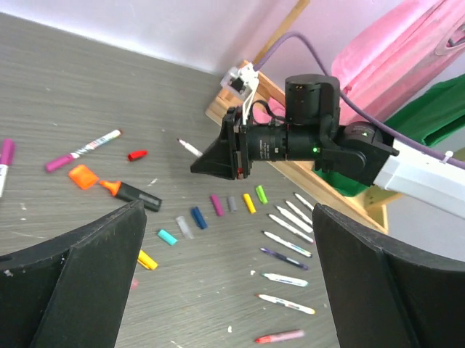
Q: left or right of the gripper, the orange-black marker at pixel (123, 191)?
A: left
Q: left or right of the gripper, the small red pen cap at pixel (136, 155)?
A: left
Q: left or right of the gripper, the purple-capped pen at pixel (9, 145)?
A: left
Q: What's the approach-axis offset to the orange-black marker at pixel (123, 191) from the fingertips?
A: 7 in
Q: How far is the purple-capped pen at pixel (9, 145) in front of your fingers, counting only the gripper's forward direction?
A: 8 in
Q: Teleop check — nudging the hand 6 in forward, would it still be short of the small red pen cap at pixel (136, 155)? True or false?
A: true
